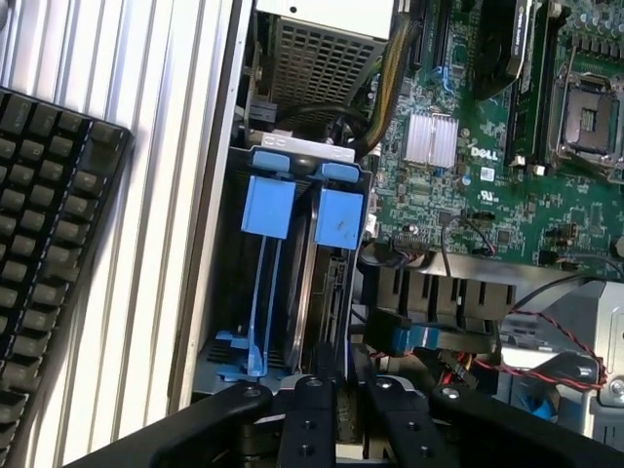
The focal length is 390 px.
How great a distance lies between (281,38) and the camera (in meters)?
0.188

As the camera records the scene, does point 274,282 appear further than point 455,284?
No

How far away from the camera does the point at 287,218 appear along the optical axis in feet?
0.585

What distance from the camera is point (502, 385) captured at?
252mm

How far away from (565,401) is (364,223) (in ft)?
0.498

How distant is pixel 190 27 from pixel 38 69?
0.130 meters

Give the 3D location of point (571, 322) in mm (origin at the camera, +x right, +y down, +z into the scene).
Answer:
(195, 63, 284)

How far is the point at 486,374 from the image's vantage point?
0.250 m

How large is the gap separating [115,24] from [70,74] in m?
0.057

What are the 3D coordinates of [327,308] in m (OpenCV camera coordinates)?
(0.008, 0.034, 0.186)

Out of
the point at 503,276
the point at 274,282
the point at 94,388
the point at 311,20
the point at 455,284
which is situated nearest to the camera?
the point at 311,20

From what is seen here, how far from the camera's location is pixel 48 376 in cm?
29.9

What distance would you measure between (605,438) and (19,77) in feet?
1.709

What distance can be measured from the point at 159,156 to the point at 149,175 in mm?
18

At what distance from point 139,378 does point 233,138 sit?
0.245 meters

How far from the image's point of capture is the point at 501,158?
34.7cm

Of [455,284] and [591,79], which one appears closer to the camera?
[455,284]

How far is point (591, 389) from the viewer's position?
0.194 meters

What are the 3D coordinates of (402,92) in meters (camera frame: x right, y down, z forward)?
(0.079, -0.128, 0.334)

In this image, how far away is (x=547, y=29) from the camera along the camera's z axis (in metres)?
0.343

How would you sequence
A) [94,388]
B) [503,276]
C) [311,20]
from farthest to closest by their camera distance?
[503,276] > [94,388] > [311,20]

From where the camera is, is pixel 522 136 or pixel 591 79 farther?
pixel 591 79

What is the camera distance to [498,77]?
288mm
